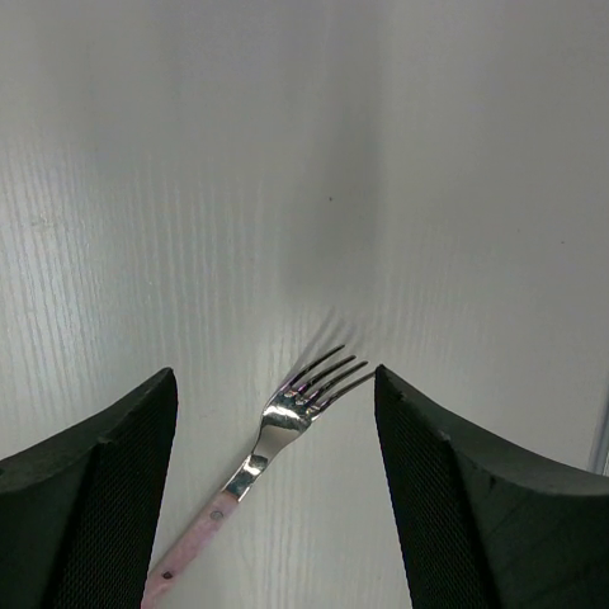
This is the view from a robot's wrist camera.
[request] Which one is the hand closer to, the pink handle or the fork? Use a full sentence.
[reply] In the comparison of the pink handle and the fork, the gripper's nearest is the fork.
